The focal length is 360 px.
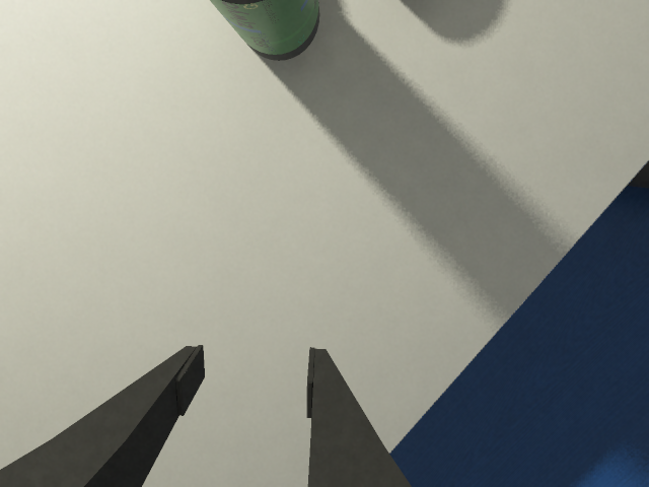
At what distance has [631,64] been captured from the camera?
8.68 inches

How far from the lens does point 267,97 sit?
0.232 m

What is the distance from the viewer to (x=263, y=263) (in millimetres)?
260

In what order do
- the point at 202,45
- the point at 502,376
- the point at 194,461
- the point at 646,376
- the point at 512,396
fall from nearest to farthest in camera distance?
the point at 202,45
the point at 194,461
the point at 646,376
the point at 512,396
the point at 502,376

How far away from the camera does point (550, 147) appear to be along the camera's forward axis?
0.234m

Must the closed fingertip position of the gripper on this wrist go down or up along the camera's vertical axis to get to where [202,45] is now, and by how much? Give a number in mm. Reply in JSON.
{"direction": "up", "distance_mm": 167}

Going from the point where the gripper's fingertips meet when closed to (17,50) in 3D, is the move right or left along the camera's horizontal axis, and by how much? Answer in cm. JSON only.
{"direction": "left", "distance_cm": 16.9}

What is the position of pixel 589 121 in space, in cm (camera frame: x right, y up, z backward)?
(16.7, 7.7, -22.9)

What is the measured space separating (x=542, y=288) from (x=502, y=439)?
266mm

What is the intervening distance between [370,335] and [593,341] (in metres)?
0.411

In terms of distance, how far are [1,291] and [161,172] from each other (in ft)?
0.518

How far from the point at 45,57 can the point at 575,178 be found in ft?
1.147

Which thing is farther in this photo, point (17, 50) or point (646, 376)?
point (646, 376)

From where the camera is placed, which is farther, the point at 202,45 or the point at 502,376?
the point at 502,376

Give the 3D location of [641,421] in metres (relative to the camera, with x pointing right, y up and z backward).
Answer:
(0.345, -0.194, -0.396)

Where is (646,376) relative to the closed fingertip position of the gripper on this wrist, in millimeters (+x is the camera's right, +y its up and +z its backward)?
(394, -109, -281)

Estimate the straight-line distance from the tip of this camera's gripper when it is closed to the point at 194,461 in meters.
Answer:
0.234

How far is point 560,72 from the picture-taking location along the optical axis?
22.3cm

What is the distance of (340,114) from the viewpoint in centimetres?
23.3

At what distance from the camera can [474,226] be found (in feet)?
0.814

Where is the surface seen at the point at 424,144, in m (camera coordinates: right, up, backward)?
(0.065, 0.064, -0.236)

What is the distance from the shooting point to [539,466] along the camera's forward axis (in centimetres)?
46.5

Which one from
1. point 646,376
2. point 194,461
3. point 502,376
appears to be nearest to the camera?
point 194,461

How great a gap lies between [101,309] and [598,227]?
0.716 metres

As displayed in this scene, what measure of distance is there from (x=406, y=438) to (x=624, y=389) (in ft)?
1.398

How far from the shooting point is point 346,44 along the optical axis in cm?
22.3
